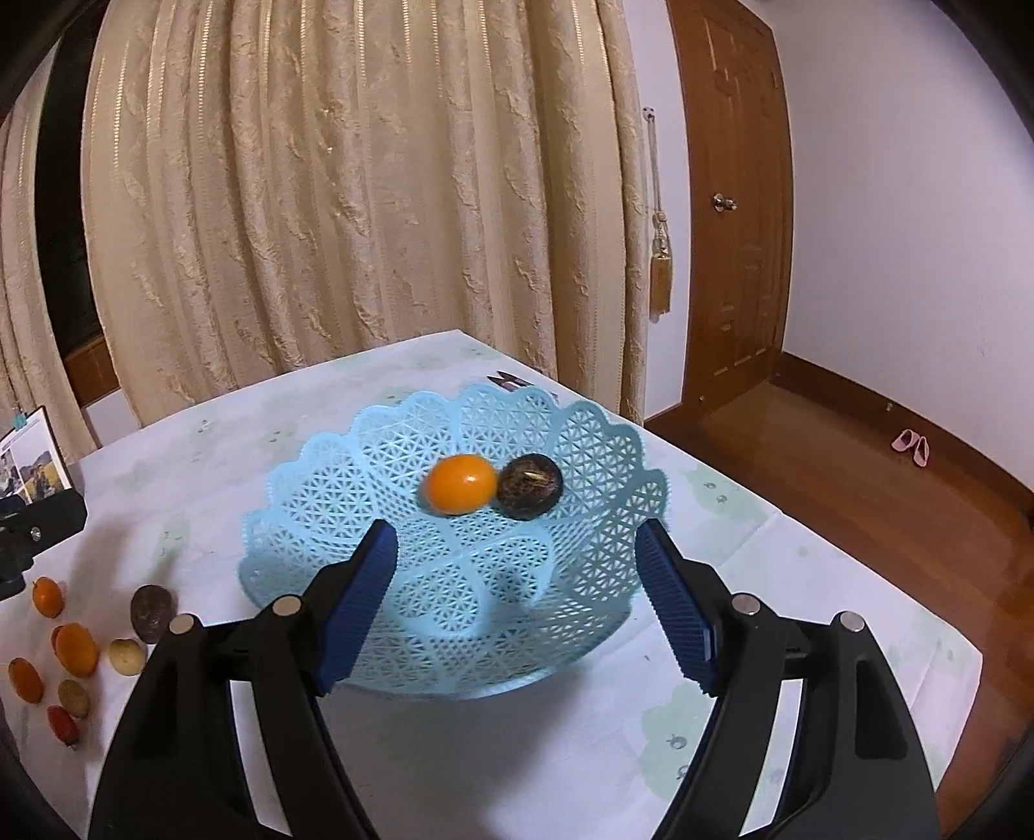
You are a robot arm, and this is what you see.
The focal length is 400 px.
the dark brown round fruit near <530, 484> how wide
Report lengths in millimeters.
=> 39 mm
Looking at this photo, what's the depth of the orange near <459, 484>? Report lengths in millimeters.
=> 231 mm
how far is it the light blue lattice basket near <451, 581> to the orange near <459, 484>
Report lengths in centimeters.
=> 5.9 cm
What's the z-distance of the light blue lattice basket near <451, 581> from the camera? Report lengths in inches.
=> 7.8 in
